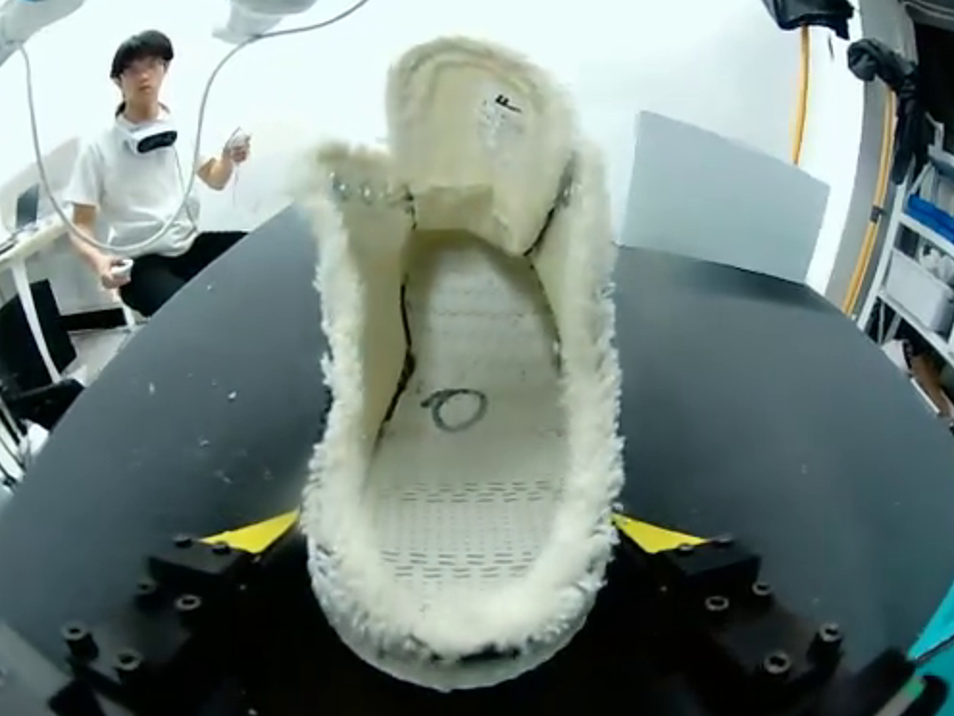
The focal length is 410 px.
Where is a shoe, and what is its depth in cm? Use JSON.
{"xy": [460, 493], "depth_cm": 11.5}
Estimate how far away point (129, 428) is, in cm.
13.9
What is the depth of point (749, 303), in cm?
28.5
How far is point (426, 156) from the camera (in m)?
0.150
